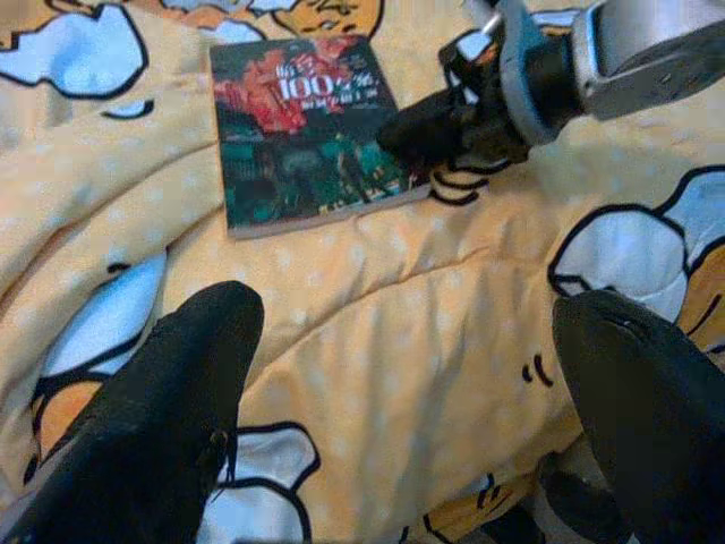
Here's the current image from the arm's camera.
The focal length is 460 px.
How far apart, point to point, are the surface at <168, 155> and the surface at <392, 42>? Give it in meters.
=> 0.217 m
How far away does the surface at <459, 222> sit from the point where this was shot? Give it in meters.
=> 0.290 m
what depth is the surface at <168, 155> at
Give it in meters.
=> 0.292 m
